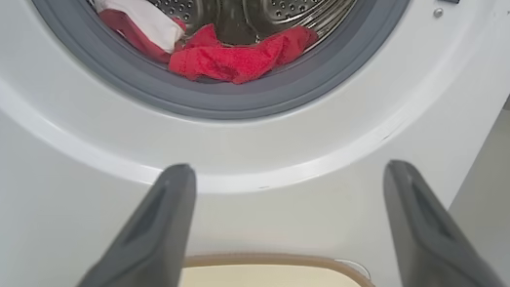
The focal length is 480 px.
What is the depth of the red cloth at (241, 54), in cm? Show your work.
True size: about 12.2 cm
Opposite edges: (176, 52), (299, 56)
Size in the image = sqrt((299 - 176)^2 + (56 - 52)^2) = 123 px
Distance from the camera = focal length * true size / size in the image = 480 * 12.2 / 123 = 47.6 cm
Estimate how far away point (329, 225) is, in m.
0.519
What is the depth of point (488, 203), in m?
0.914
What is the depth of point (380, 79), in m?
0.448
